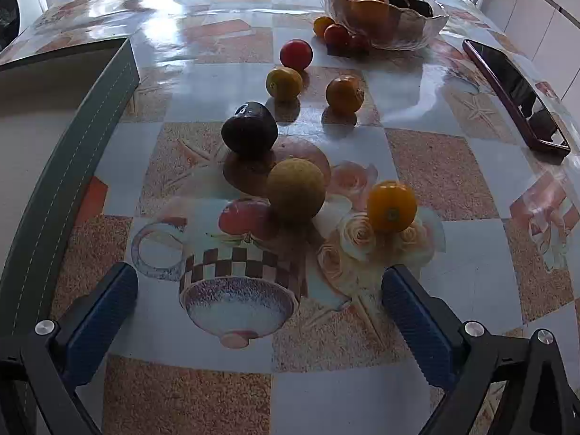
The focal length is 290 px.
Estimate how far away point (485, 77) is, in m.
0.213
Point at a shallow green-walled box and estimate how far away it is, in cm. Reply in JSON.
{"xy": [84, 161], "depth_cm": 13.1}
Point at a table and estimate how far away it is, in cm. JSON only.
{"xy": [421, 152], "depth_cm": 15.3}
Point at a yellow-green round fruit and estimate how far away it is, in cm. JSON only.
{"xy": [296, 190], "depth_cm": 11.5}
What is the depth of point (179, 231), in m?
0.125
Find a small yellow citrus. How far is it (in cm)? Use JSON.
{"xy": [284, 84], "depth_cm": 16.3}
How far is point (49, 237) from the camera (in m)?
0.103
